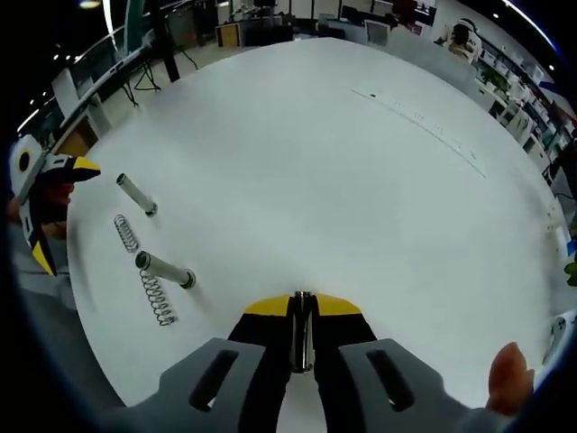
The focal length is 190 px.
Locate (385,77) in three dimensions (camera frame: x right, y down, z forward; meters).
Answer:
(0.236, -0.360, 0.365)

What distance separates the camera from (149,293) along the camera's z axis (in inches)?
4.96

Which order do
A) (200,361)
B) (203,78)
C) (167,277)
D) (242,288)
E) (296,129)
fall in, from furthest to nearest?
1. (203,78)
2. (296,129)
3. (242,288)
4. (167,277)
5. (200,361)

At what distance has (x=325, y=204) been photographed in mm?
171

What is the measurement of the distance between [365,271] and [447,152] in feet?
0.820

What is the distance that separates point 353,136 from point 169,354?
0.304 m

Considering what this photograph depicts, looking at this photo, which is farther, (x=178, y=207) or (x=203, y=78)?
(x=203, y=78)

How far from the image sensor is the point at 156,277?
0.134 metres

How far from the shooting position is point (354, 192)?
0.582ft

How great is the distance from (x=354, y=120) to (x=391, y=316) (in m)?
0.244

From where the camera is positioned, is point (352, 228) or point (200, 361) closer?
point (200, 361)

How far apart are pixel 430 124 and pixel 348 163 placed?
0.744 ft

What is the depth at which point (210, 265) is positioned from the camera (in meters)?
0.142

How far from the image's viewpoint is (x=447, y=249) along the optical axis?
146 millimetres

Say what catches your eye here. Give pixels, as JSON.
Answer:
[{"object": "metal pin", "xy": [303, 342]}]

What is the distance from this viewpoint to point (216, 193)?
0.177 metres

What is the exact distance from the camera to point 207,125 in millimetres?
237

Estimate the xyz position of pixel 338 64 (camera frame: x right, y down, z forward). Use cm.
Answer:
(11.5, -39.8, 38.4)
